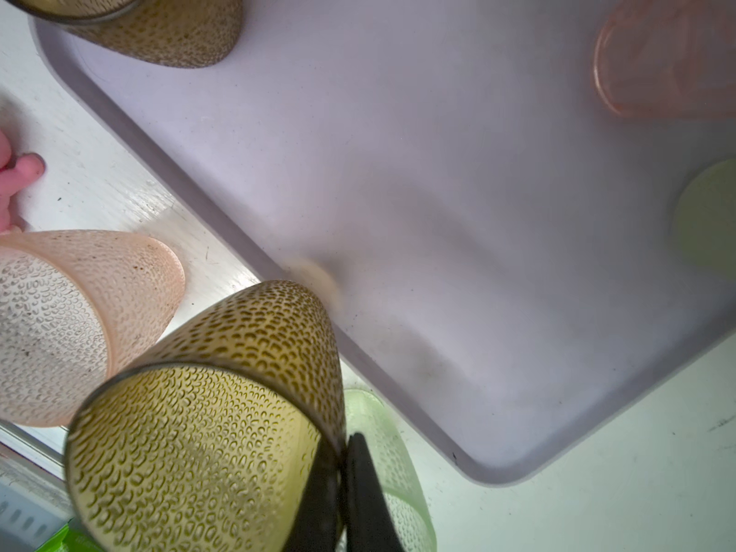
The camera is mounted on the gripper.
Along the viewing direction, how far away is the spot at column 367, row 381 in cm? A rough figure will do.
Roughly 19 cm
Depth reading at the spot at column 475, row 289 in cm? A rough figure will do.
Roughly 19 cm
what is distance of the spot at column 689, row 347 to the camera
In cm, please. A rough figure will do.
Roughly 21 cm
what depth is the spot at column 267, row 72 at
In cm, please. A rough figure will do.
Roughly 15 cm
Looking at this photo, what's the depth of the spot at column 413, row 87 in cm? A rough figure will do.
Roughly 16 cm
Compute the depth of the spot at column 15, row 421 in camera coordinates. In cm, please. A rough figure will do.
Roughly 12 cm
